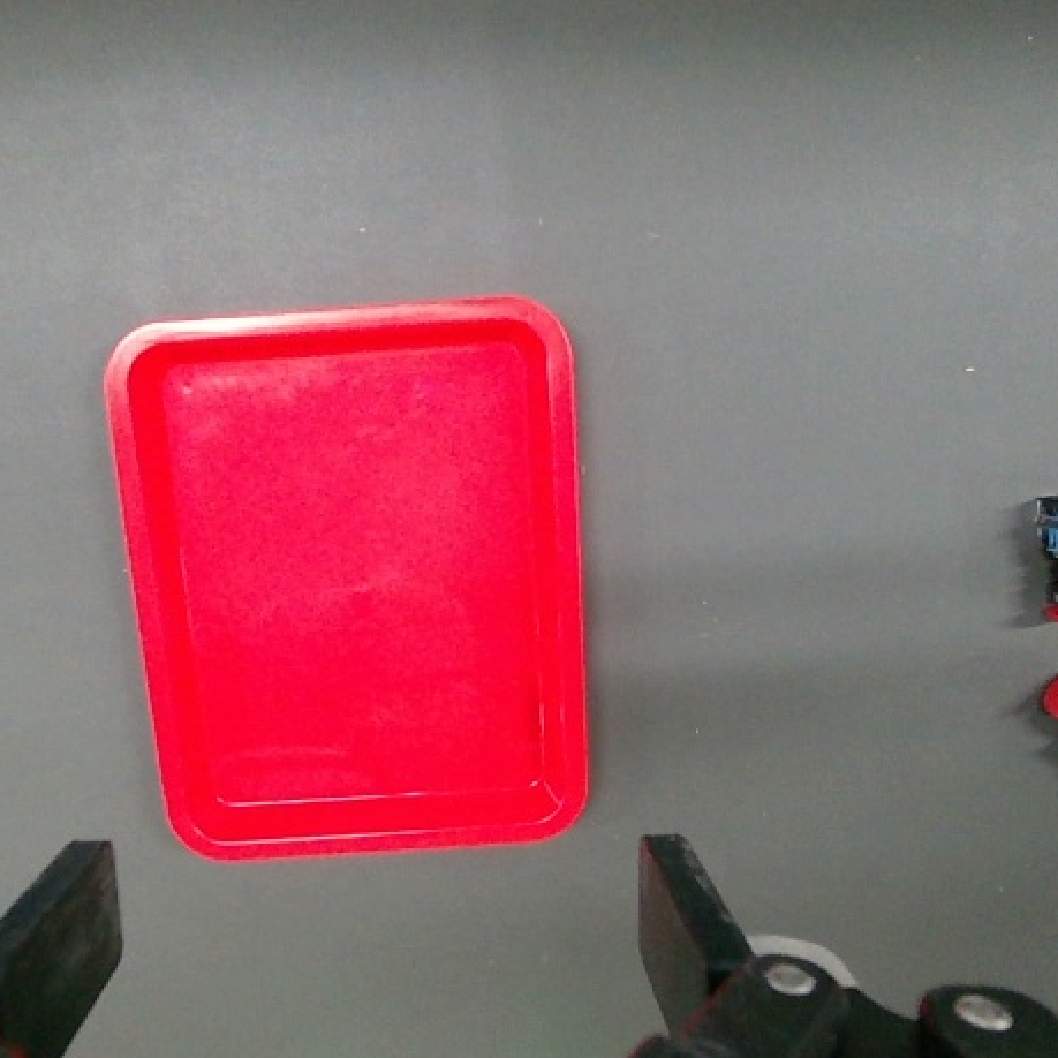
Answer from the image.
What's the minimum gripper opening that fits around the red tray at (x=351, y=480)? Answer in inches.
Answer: 10.5 inches
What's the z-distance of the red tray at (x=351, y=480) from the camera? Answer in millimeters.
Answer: 541 millimeters
